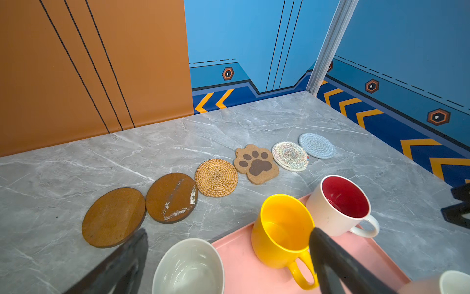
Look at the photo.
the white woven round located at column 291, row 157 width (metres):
0.103
